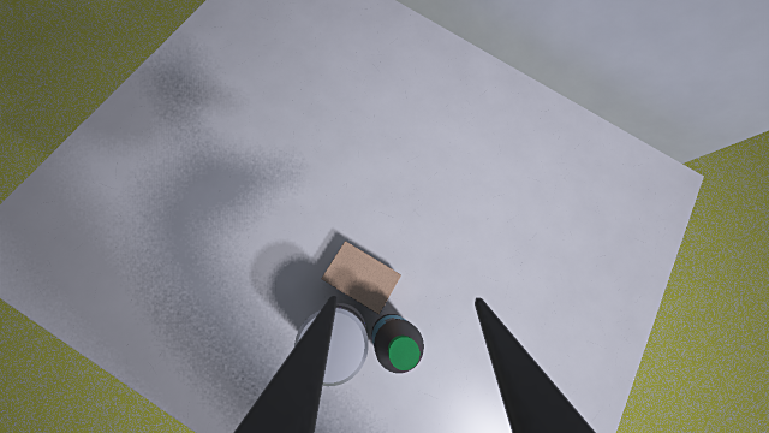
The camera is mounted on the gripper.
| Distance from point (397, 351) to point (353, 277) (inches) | 5.0 |
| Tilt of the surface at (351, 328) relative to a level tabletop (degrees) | 1 |
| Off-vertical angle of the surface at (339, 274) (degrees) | 90 |
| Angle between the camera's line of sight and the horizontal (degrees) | 76 |
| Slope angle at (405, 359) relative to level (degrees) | 0 |
